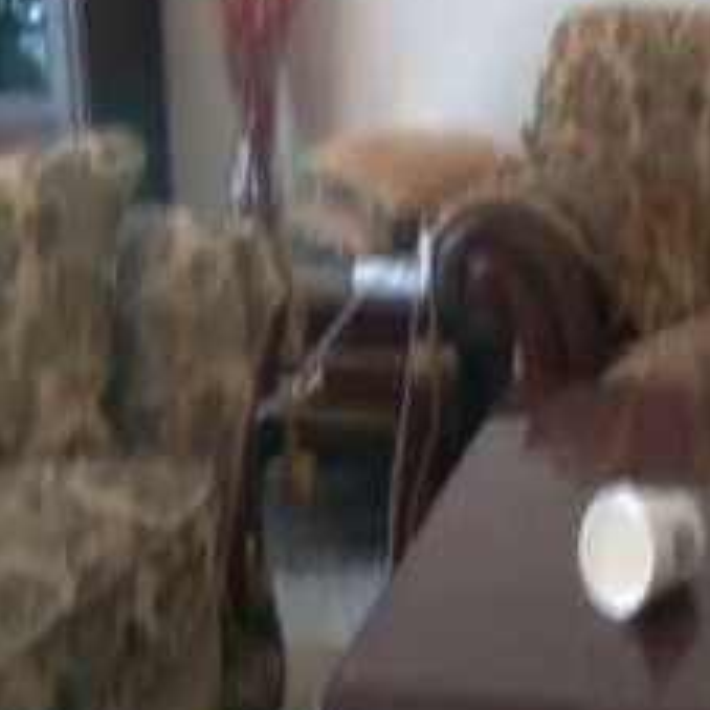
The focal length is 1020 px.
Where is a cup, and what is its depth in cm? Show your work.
Location: (642, 551)
Endpoints: (576, 547), (701, 561)
Size in pixels = sqrt((701 - 576)^2 + (561 - 547)^2) = 126 px
Actual size ≈ 10.8 cm
Distance from the camera = focal length * actual size / size in pixels = 1020 * 10.8 / 126 = 87.4 cm
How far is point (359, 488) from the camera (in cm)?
220.1
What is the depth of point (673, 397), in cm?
142.9
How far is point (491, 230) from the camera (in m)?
1.900
